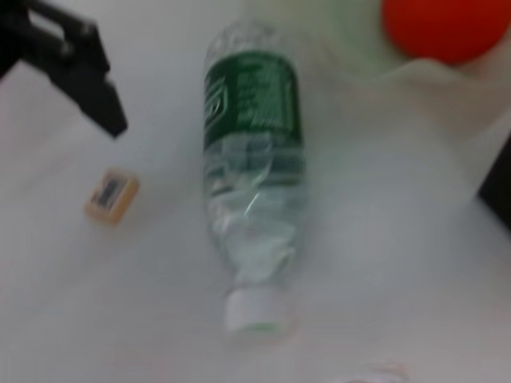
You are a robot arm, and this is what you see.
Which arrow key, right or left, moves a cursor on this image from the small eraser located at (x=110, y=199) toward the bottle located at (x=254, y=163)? right
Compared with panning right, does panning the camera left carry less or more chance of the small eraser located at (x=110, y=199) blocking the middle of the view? more
